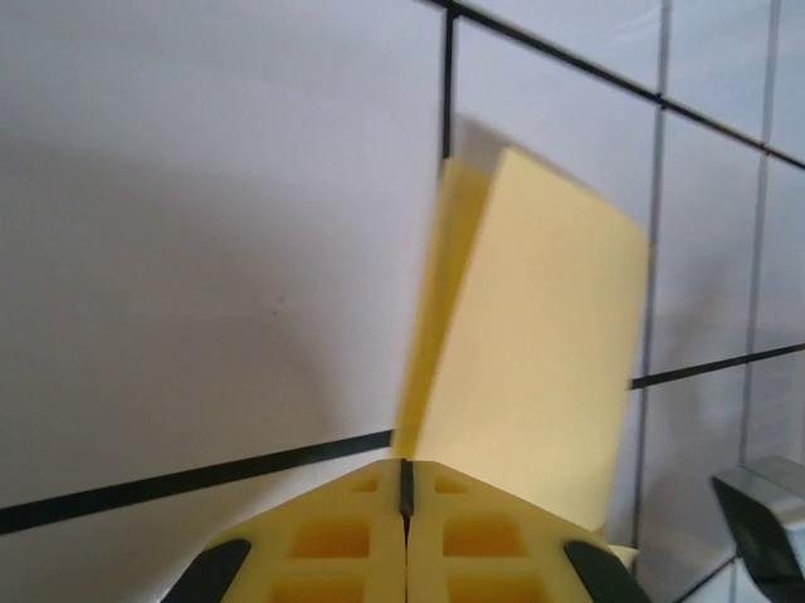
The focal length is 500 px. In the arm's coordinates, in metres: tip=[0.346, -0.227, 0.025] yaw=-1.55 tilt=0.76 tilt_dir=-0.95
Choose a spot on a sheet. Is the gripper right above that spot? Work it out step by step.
Sheet: pixel (541, 352)
Going straight down, the gripper lands at: (355, 458)
Gap right in the picture ≈ 0.061 m
Gap up in the picture ≈ 0.018 m
Picture right, in the arm's axes = (cos(yaw), sin(yaw)) = (cos(-1.55), sin(-1.55)) = (0.021, -1.000)
Picture up, in the arm's axes = (-sin(yaw), cos(yaw)) = (1.000, 0.021)
Move = gap right * picture right + gap up * picture up = 0.061 * (0.021, -1.000) + 0.018 * (1.000, 0.021) = (0.019, -0.061) m
Goal = tip + move = (0.346, -0.227) + (0.019, -0.061) = (0.365, -0.288) m
Length of the move = sqrt(0.019^2 + (-0.061)^2) = 0.064 m
Lined up (within 0.02 m)? 0.064 >= 0.02, so no
